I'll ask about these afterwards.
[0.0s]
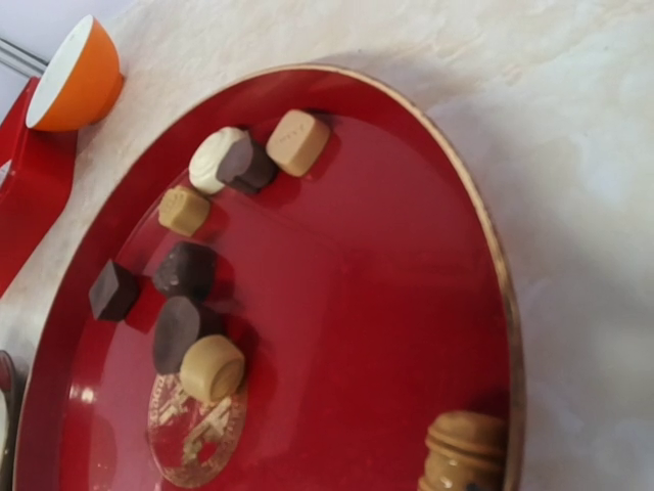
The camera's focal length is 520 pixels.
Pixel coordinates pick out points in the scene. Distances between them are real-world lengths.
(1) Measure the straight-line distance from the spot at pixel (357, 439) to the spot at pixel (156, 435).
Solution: 4.5 inches
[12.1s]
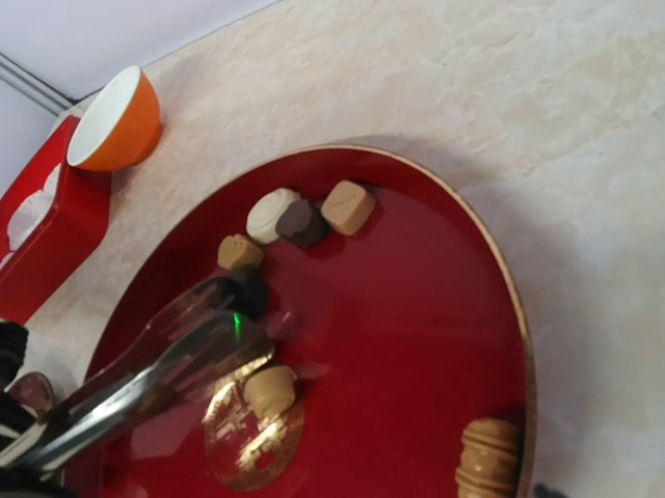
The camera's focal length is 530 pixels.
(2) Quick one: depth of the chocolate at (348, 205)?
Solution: 10.8 inches
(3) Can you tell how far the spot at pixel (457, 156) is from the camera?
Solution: 10.3 inches
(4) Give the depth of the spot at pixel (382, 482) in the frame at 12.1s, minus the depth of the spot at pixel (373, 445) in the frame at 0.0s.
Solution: 2.0 inches
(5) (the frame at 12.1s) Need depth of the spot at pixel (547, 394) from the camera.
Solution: 7.2 inches
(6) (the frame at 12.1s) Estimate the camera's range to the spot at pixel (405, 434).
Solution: 8.2 inches
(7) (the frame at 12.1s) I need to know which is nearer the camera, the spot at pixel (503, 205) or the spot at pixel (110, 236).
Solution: the spot at pixel (503, 205)
